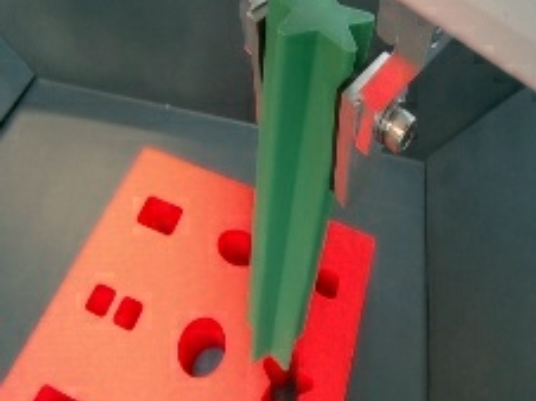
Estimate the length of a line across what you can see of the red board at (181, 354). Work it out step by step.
Real size: about 23.3 cm
Opposite edges: (38, 325), (344, 387)
Apparent size = sqrt((344 - 38)^2 + (387 - 325)^2) = 312 px
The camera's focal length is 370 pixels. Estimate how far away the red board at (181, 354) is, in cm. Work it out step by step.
Depth = focal length * real size / apparent size = 370 * 23.3 / 312 = 27.6 cm
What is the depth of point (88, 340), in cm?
27.4
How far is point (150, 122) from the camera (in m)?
0.443
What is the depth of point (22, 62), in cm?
45.5
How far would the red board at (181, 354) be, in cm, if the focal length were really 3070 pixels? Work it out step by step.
Depth = focal length * real size / apparent size = 3070 * 23.3 / 312 = 229.3 cm
